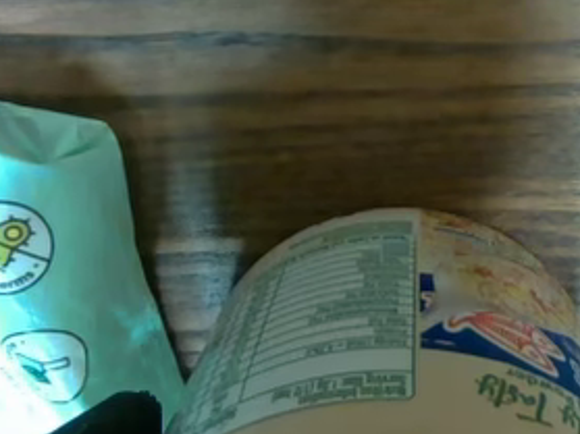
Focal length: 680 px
Q1. Estimate depth: the jar at (396, 374).
A1. The camera is 0.070 m from the jar at (396, 374).

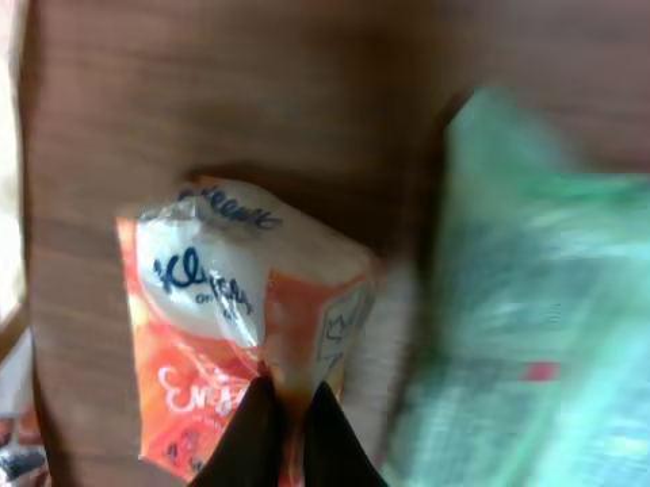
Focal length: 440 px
Q2. Estimate depth: the green packet at (572, 272).
A2. The camera is 0.074 m from the green packet at (572, 272).

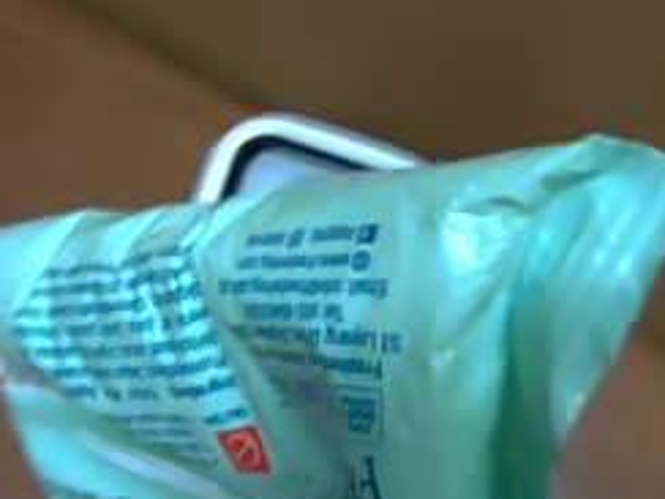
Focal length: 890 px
Q3. Estimate depth: point (91, 88).
A3. The camera is 0.432 m from point (91, 88).

